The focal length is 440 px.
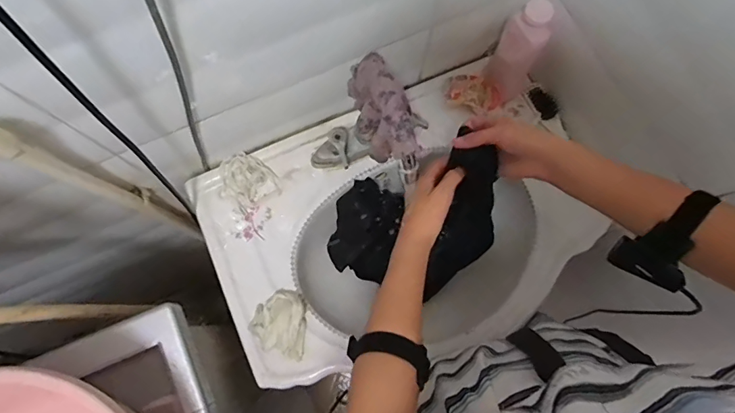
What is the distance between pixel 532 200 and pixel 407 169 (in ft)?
1.025

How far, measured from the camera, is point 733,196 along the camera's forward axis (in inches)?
19.22

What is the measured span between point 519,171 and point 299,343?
386mm

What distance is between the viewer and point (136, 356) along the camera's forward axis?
0.511 metres

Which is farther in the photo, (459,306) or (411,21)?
(459,306)

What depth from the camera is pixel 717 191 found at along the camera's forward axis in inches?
20.96

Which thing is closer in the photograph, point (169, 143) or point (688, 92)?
point (688, 92)

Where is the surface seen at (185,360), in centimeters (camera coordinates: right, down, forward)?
(-21.5, 18.1, 52.1)

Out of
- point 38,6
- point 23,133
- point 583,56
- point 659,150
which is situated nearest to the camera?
point 38,6

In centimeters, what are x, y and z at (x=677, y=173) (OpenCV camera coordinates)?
(40.1, -4.2, 57.2)

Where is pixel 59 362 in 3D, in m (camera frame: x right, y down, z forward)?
(-0.329, 0.166, 0.472)

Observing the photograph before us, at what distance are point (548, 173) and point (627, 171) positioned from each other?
0.258 ft

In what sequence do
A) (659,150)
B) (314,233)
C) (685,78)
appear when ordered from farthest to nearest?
(314,233), (659,150), (685,78)

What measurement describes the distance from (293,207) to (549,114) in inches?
18.32

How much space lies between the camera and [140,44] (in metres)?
0.415

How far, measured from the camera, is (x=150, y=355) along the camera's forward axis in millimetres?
520

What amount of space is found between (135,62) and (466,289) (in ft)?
1.815

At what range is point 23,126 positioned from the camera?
1.448 ft

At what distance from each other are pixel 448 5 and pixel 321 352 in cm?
52.1

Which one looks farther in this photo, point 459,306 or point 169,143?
point 459,306

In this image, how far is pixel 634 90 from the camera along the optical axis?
0.568 meters

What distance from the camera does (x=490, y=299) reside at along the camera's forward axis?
70.0cm

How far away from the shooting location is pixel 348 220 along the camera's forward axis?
740mm
